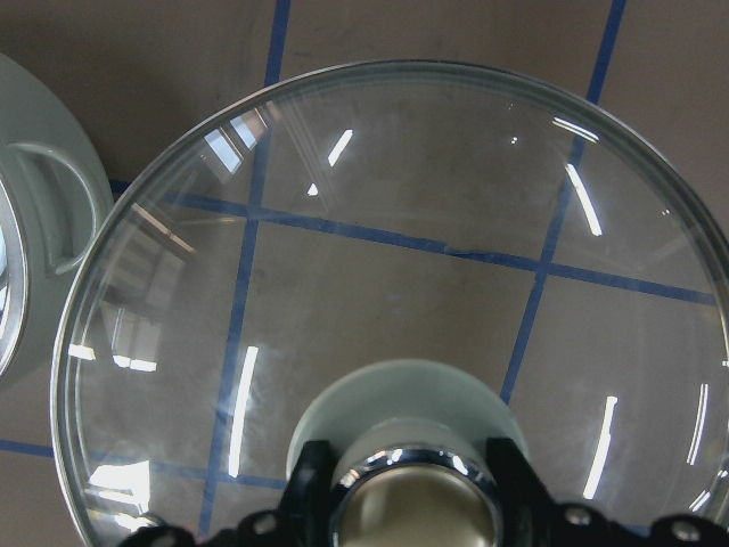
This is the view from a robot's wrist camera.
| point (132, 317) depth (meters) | 0.20 |
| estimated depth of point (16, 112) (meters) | 0.30 |
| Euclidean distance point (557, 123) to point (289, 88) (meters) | 0.09 |
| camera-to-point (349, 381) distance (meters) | 0.15 |
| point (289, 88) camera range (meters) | 0.17 |
